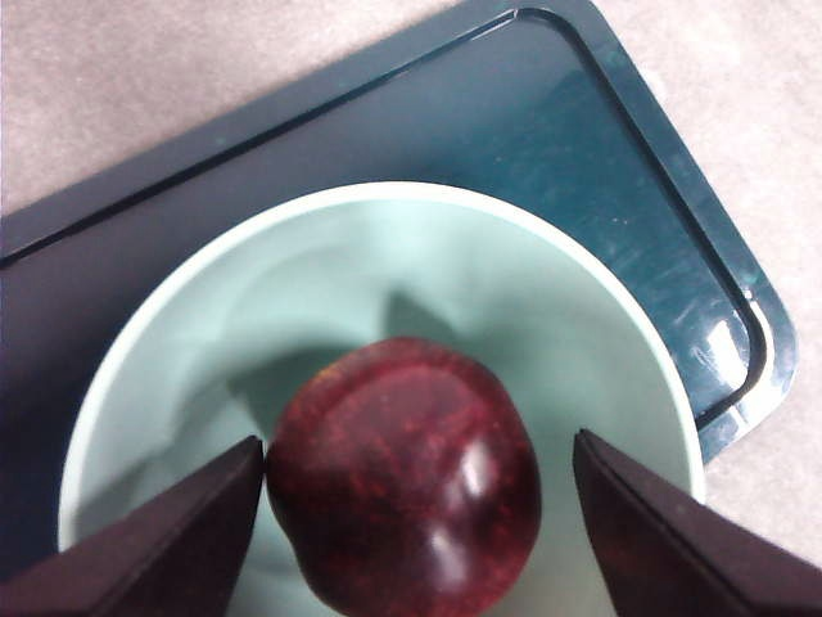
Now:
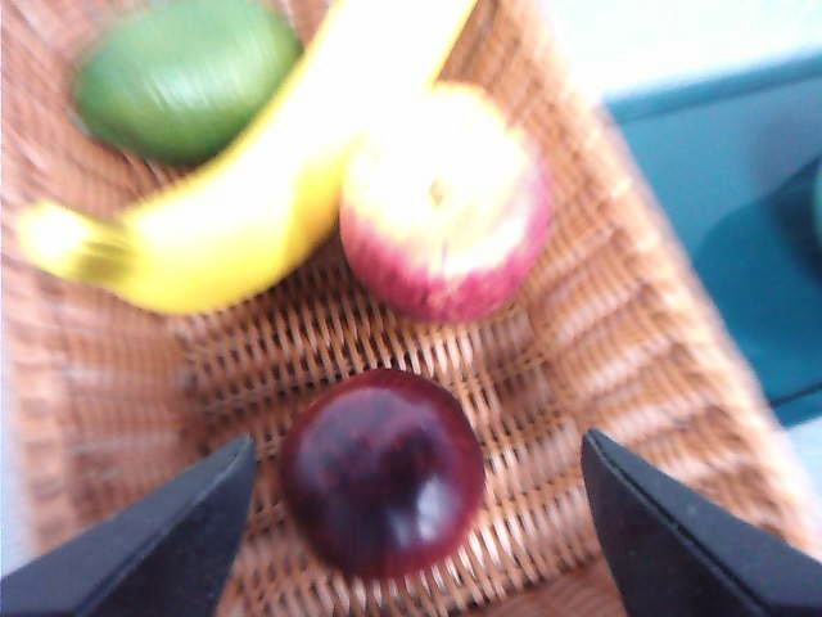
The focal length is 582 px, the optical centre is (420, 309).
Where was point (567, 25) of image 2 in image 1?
out of view
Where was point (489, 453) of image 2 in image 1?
out of view
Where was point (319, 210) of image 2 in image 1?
out of view
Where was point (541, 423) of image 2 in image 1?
out of view
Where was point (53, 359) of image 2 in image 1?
out of view
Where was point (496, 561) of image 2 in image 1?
out of view
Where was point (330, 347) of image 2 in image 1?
out of view
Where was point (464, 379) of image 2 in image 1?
out of view
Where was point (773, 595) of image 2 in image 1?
on the gripper
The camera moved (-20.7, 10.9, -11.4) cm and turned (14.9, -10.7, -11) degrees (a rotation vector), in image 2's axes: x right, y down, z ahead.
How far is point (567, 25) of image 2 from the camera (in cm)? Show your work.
Match in image 1: out of view, so can't triangulate
Depth ≈ 29.9 cm
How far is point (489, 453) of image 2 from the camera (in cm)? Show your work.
Match in image 1: out of view, so can't triangulate
Depth ≈ 21.3 cm
